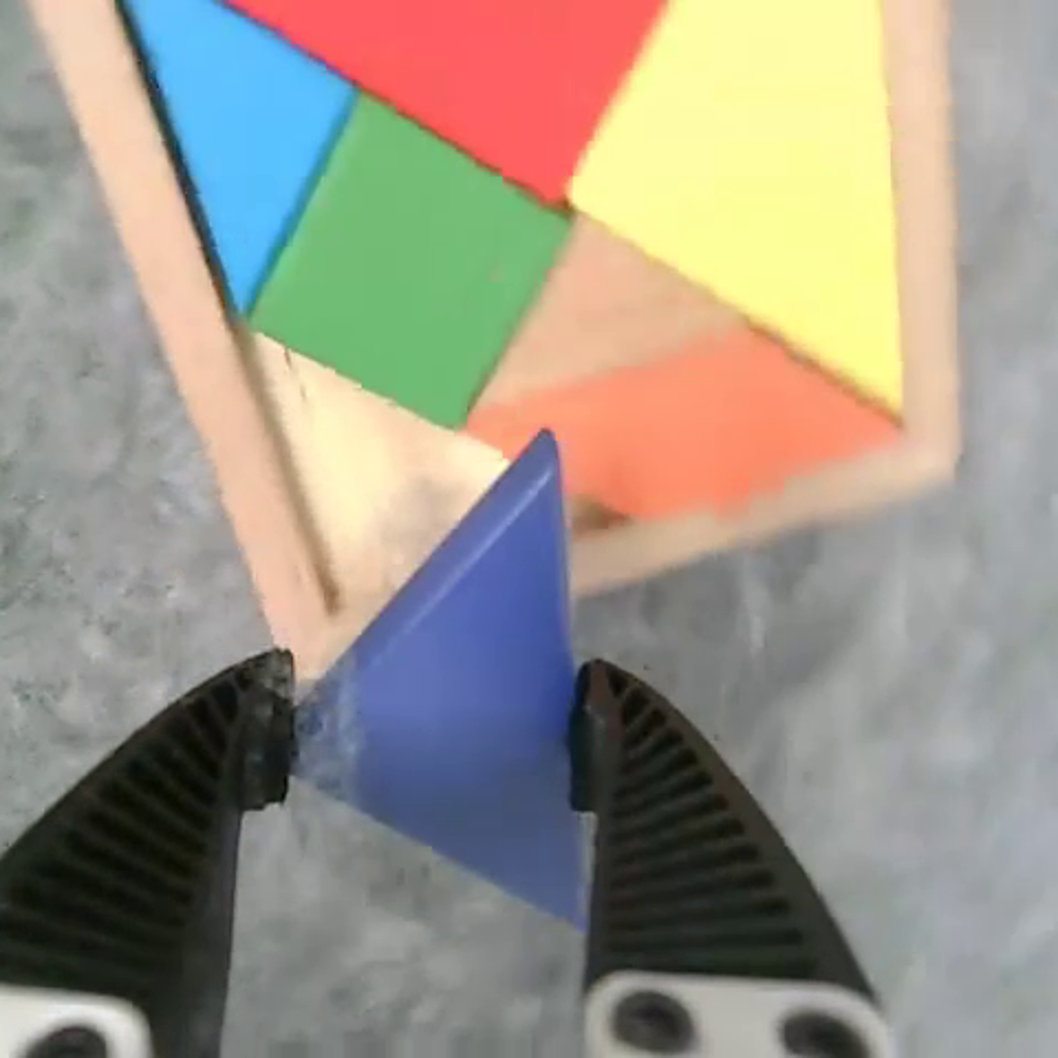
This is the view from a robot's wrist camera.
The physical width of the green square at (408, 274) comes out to 3.6 centimeters.
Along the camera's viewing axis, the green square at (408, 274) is 14.5 centimeters out.
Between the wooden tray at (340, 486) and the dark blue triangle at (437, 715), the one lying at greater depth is the wooden tray.
